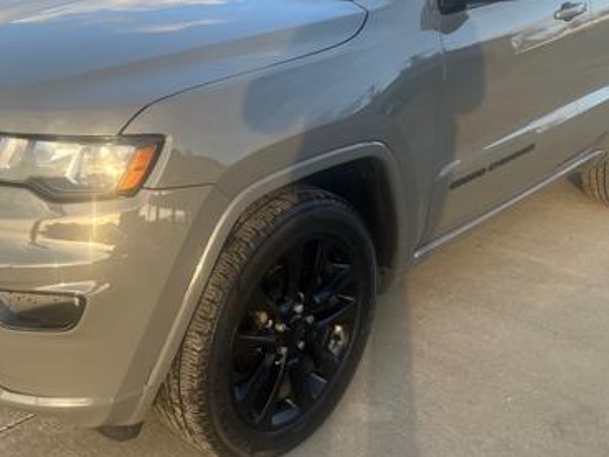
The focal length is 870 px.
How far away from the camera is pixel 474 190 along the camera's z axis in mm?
3285

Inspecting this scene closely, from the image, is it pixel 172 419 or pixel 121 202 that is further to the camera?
pixel 172 419

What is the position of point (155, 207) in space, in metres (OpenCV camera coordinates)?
(-0.35, -0.05, 2.03)

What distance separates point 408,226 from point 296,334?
58 centimetres

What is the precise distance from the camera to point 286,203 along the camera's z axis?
2.39m

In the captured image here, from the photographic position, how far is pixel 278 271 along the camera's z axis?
8.23 ft

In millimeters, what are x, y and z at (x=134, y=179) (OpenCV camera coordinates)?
(-396, -115, 2009)

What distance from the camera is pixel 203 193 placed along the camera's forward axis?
6.88 feet

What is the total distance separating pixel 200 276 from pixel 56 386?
0.44 m

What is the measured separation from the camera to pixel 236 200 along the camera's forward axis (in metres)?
2.18

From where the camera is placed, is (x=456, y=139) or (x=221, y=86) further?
(x=456, y=139)

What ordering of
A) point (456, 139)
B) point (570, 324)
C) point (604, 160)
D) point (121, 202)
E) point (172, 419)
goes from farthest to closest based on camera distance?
point (604, 160) > point (570, 324) > point (456, 139) > point (172, 419) > point (121, 202)

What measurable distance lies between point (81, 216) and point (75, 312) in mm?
230

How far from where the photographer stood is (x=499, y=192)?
351 centimetres

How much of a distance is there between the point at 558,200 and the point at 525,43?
1942mm

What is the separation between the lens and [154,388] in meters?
2.23

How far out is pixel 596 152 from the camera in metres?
4.39

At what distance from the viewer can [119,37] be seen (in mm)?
2314

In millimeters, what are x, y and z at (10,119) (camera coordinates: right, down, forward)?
(-682, -252, 1975)

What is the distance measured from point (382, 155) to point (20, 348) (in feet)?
3.91

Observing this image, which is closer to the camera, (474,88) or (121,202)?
(121,202)

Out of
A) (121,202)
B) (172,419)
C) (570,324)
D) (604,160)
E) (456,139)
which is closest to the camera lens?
(121,202)

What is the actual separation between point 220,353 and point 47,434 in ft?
2.52
